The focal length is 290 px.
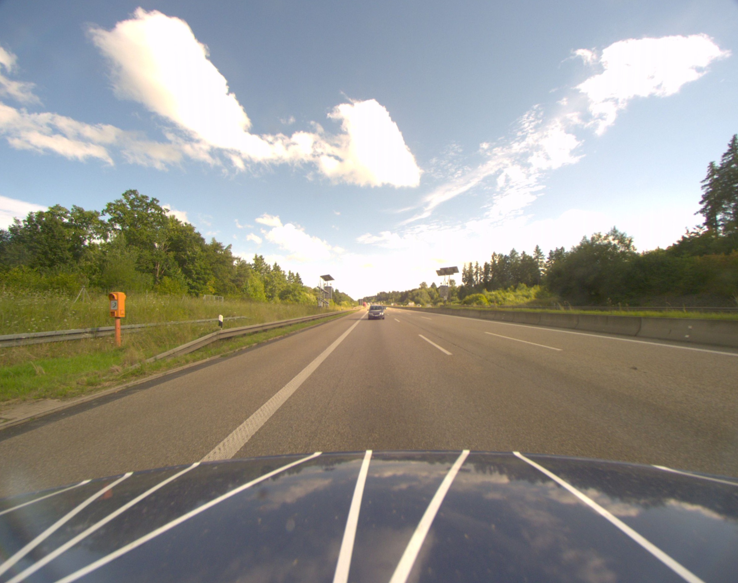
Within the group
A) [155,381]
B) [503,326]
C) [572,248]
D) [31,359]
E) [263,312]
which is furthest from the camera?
[572,248]

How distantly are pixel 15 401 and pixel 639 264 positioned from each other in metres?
52.7

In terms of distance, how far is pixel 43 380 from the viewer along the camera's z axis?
5916mm

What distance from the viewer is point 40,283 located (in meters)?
17.0

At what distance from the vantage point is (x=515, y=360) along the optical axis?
26.5ft

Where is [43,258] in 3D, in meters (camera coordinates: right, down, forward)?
(-37.10, -3.65, 33.07)

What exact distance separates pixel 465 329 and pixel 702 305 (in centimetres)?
3088

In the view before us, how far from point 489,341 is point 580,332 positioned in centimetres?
611

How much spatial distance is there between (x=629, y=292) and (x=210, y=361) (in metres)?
50.2

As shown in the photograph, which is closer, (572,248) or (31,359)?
(31,359)

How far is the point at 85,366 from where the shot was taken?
735 centimetres

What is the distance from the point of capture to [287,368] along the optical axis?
7.82 m

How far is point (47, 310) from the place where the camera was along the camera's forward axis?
38.5 ft

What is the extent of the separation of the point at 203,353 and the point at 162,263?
182 feet

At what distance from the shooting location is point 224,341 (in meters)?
10.6

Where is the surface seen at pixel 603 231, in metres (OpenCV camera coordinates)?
(35.40, -8.90, 43.81)

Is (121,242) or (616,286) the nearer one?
(616,286)

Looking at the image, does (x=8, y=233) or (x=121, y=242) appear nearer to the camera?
(x=8, y=233)

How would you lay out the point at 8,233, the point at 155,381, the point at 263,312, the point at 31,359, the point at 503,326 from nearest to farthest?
the point at 155,381 < the point at 31,359 < the point at 503,326 < the point at 263,312 < the point at 8,233

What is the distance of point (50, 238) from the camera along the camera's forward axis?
33539 millimetres

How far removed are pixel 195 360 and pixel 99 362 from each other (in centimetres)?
221

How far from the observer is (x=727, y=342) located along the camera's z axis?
854 cm

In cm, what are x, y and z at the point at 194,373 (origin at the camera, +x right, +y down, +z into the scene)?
(-469, 222, 762)
